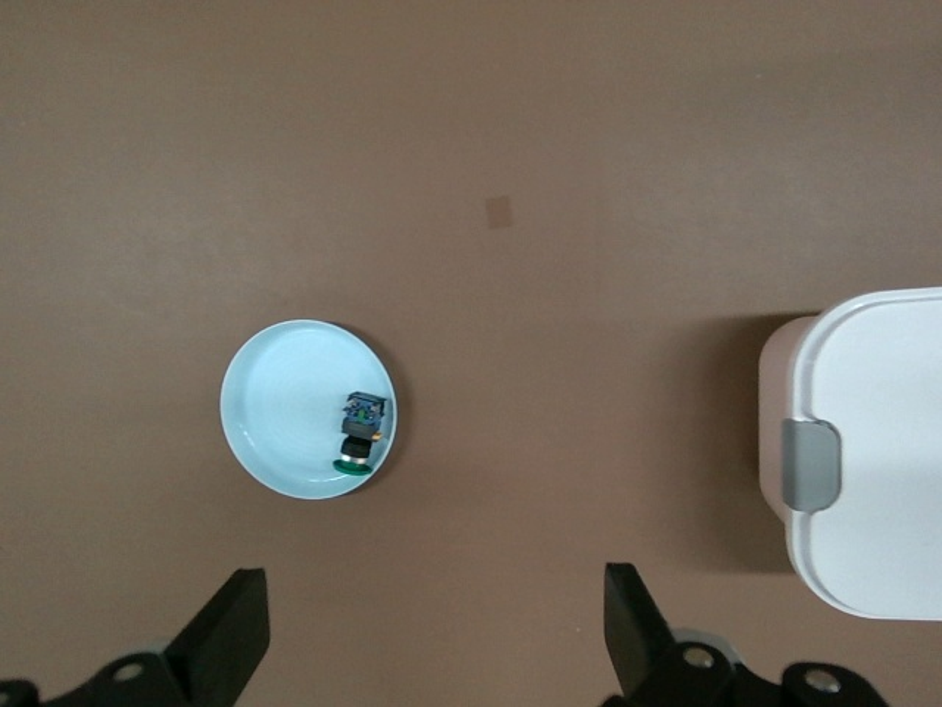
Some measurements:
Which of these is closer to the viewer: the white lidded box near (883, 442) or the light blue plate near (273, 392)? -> white lidded box
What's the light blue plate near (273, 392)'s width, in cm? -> 18.4
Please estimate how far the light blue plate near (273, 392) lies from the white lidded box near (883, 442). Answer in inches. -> 20.9
